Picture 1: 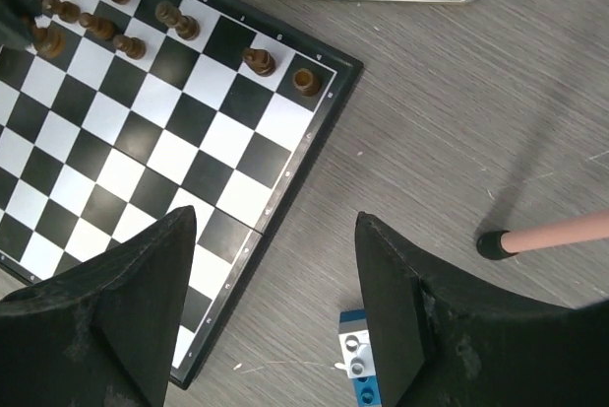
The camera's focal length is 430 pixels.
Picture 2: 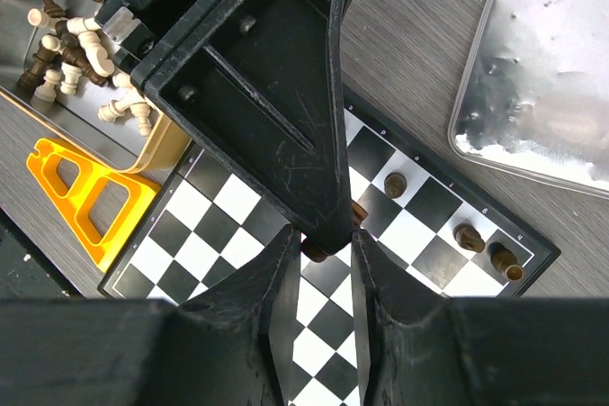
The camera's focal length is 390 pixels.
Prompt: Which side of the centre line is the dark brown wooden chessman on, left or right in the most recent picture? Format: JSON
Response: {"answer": "left"}

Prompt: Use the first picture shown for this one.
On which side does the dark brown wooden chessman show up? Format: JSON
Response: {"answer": "left"}

